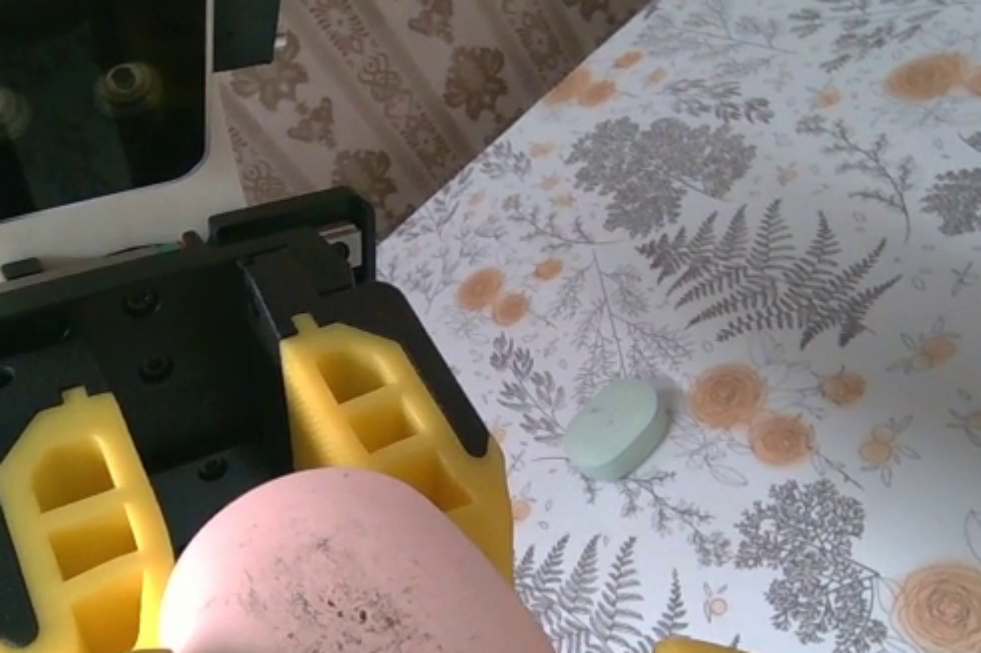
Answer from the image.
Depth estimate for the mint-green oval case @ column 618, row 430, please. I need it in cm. 41.3 centimetres
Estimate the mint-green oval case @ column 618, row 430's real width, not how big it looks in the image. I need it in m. 0.043 metres
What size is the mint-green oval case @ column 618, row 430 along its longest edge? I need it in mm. 61 millimetres
